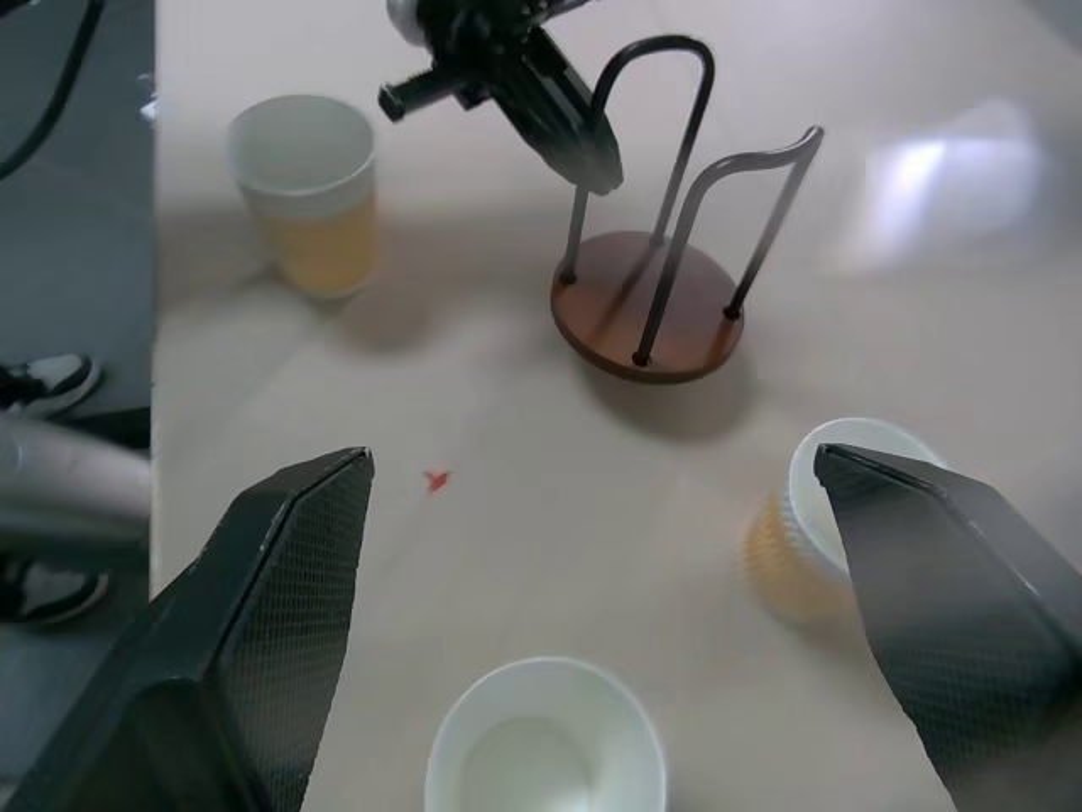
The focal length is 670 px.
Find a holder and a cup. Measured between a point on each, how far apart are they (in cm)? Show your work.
Holder: pixel (606, 312), depth ≈ 38.8 cm
Cup: pixel (301, 151), depth ≈ 35.3 cm
Offset in the image plane ≈ 18.4 cm
Depth offset = 38.8 - 35.3 = 3.5 cm
Distance = √(offset in the image plane² + depth offset²) = √(18.4² + 3.5²) = 18.7 cm
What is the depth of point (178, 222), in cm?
40.6
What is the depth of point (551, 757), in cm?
26.8
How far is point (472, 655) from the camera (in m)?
0.294
